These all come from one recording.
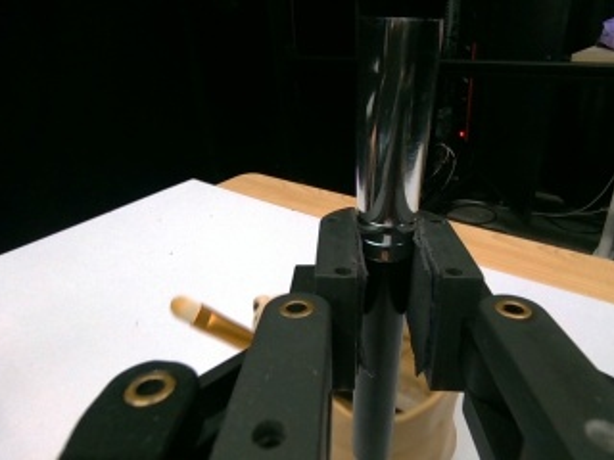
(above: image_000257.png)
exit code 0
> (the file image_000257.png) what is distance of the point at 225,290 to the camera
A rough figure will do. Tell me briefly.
Close to 36 cm.
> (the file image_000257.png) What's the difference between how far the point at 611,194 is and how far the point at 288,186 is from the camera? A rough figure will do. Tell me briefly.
91 cm, approximately.
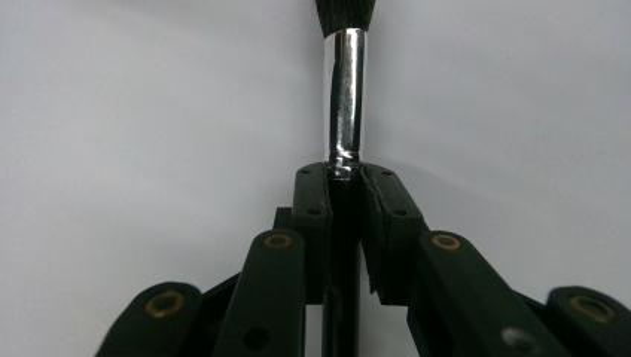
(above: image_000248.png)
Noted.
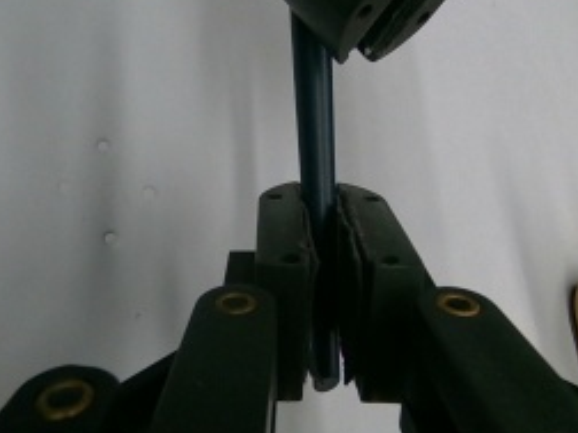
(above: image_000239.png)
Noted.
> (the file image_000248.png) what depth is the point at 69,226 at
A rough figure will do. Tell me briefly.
Looks like 12 cm.
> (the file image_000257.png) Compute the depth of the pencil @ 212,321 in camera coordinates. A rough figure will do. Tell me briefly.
Estimated at 14 cm.
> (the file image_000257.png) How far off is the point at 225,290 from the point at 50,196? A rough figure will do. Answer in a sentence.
It's about 91 cm.
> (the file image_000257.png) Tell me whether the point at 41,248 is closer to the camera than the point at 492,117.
yes
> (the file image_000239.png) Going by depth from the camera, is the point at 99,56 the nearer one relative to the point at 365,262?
no
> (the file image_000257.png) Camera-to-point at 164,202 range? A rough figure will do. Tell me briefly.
55 cm.
